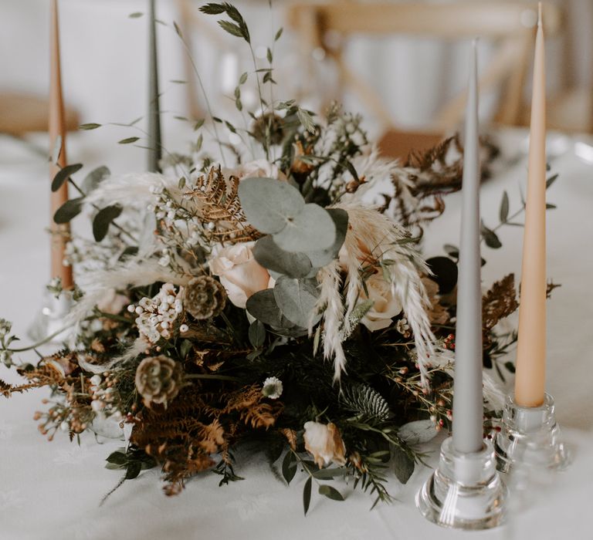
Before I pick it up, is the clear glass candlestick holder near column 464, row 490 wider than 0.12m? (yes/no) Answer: No.
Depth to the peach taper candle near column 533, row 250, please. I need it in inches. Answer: 24.8in.
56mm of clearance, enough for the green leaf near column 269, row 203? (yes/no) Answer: Yes.
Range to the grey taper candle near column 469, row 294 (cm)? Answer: 58.8cm.
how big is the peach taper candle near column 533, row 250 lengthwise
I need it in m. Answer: 0.246m.
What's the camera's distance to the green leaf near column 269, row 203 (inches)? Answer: 25.3in.
